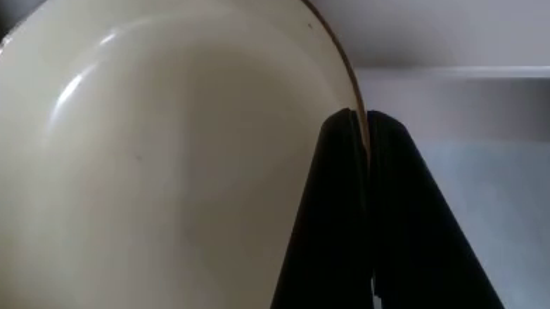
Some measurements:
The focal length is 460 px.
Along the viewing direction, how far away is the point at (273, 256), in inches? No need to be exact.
6
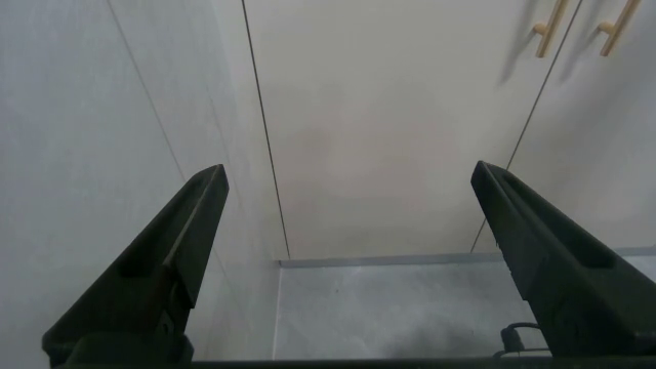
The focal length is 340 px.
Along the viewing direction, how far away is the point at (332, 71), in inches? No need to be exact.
16
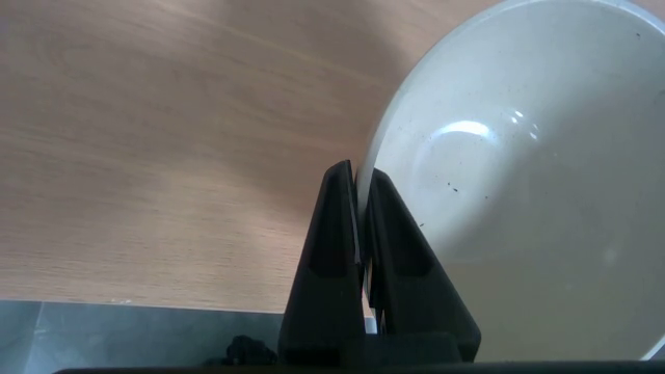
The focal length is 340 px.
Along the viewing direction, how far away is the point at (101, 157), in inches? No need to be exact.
5
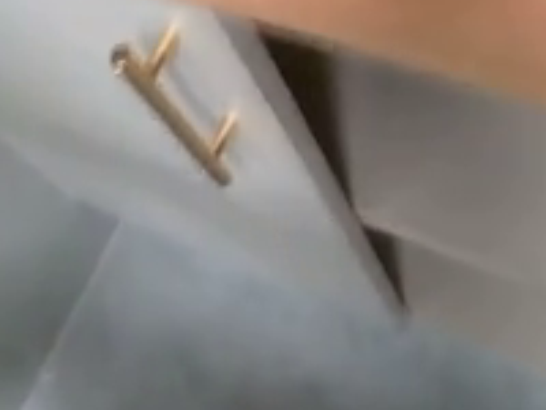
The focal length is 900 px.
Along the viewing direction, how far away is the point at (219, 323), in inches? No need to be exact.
43
